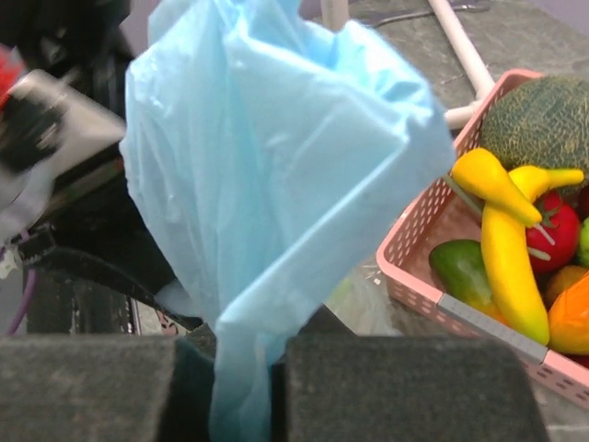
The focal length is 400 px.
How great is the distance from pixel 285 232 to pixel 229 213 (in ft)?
0.037

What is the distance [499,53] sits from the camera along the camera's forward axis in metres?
0.579

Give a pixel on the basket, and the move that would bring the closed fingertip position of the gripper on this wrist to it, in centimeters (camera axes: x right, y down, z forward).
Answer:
[409, 285], offset (9.7, 3.5, 17.3)

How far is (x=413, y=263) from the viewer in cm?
41.7

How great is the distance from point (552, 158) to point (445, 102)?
8.67 inches

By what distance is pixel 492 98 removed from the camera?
0.421m

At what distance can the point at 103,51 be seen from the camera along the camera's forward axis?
0.192m

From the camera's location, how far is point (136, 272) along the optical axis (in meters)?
0.213

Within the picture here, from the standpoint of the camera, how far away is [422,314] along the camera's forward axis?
1.265 ft

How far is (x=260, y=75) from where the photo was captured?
7.0cm

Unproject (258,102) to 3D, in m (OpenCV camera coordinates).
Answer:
(-0.007, -0.021, 0.072)

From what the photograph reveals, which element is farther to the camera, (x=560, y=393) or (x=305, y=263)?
(x=560, y=393)

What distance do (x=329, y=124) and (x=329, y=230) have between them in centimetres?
1.8

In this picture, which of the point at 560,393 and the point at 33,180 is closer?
the point at 33,180

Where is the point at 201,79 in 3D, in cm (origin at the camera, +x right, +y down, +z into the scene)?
(-1.8, -2.7, 7.5)

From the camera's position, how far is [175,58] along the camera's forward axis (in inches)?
3.06

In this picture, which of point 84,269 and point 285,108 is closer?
point 285,108

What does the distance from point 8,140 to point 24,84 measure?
29 millimetres
